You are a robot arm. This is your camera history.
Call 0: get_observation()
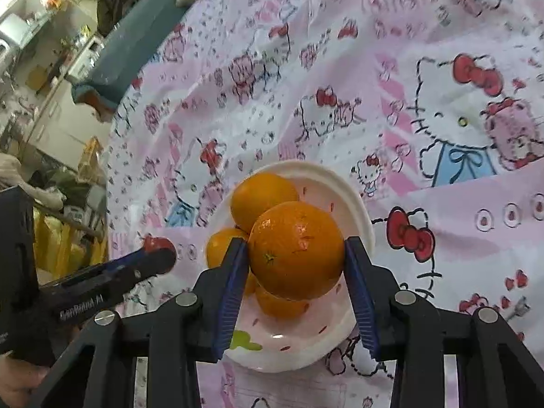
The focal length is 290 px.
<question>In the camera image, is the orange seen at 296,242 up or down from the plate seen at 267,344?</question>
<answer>up</answer>
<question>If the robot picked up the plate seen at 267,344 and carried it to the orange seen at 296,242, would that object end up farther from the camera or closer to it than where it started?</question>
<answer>closer</answer>
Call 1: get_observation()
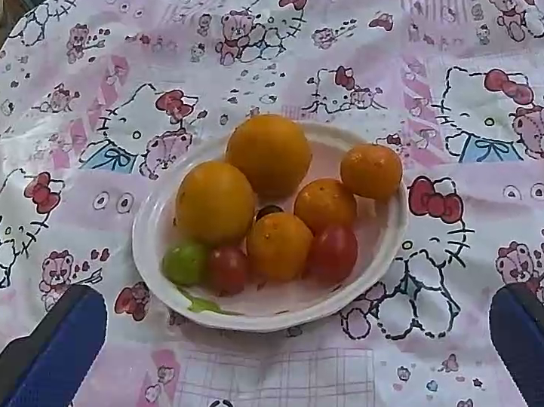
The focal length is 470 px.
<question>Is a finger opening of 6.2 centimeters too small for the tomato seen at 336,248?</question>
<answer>no</answer>
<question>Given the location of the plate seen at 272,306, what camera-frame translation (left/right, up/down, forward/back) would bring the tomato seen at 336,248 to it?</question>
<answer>4.0 centimeters to the left, 3.8 centimeters down, 0.5 centimeters back</answer>
